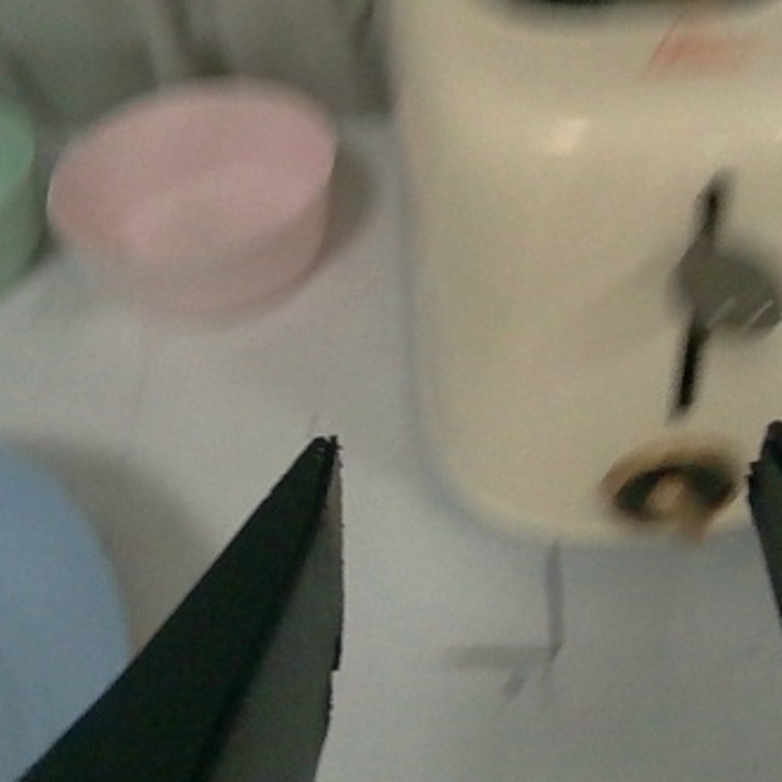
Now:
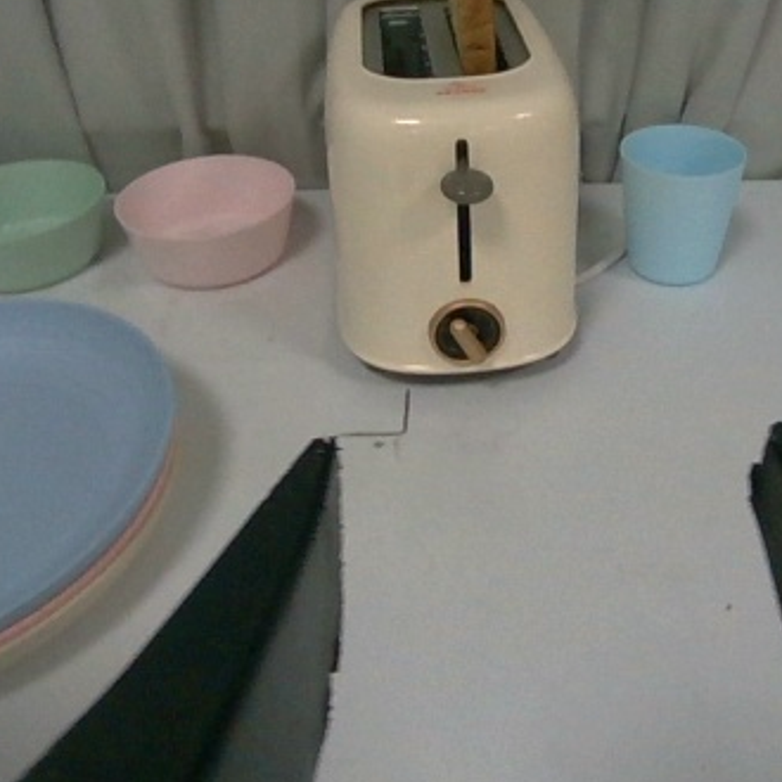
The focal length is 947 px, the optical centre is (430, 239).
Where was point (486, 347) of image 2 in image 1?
[709, 500]
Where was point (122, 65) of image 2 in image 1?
out of view
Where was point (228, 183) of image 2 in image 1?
[229, 130]
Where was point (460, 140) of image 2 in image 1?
[715, 182]
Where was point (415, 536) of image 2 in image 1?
out of view
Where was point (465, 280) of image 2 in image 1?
[684, 416]
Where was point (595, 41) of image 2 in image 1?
out of view
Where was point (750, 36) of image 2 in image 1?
out of view
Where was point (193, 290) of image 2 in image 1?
[183, 321]
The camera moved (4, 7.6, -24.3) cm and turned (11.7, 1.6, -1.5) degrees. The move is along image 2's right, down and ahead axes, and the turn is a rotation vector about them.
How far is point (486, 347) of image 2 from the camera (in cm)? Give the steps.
In image 1: (709, 500)
Lens distortion: small
Without the rotation = (709, 500) rotated by (-11.7, -1.6, 1.5) degrees = (692, 728)
Parallax in y = 728 − 347 = 381 px
Pixels from centre = 728 − 239 = 489 px
Depth = (focal length × move down − pixels from centre × move ahead) / parallax = (947 × 7.6 − 489 × (-24.3)) / 381 = (7197.2 − (-11882.7)) / 381 = 19079.9 / 381 = 50.1 cm
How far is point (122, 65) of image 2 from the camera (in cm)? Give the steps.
In image 1: out of view, so can't triangulate
Depth by eye ≈ 66.9 cm
